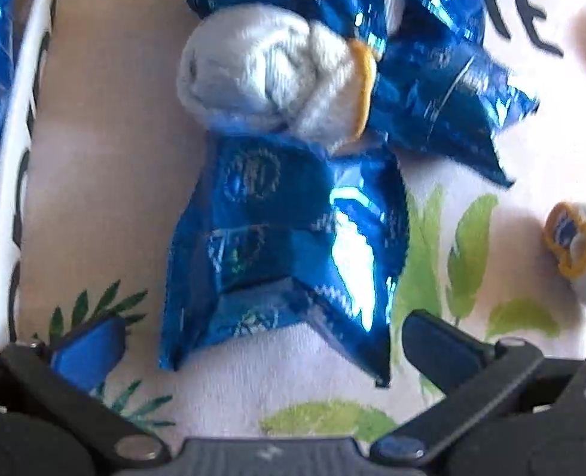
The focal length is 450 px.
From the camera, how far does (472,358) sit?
0.10 meters

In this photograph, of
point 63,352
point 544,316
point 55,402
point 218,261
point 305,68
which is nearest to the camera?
point 55,402

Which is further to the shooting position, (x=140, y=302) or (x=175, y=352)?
(x=140, y=302)

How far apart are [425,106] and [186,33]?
11.8 centimetres

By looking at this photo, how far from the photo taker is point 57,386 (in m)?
0.07

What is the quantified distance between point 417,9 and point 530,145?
0.11 m

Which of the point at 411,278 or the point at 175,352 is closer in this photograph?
the point at 175,352

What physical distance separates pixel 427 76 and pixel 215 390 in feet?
0.52

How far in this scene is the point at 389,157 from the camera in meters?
0.15

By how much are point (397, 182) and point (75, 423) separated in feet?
0.41

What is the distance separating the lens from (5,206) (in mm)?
125

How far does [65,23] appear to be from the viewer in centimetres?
17.9

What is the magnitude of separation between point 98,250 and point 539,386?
0.498ft

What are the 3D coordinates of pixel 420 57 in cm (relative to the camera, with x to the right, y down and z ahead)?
(6.0, -8.3, 18.9)

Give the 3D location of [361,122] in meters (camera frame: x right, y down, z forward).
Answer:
(0.026, -0.043, 0.162)

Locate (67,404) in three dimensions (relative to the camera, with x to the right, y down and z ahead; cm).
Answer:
(-4.0, 3.0, 6.8)

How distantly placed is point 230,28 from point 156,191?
70 mm

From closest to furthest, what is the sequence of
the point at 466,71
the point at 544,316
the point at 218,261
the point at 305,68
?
the point at 218,261, the point at 305,68, the point at 466,71, the point at 544,316

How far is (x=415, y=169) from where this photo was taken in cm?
21.1

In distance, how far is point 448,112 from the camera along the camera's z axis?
17.8 centimetres

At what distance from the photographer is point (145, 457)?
59mm

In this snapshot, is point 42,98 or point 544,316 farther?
point 544,316

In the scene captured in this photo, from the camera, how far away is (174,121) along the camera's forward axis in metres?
0.18
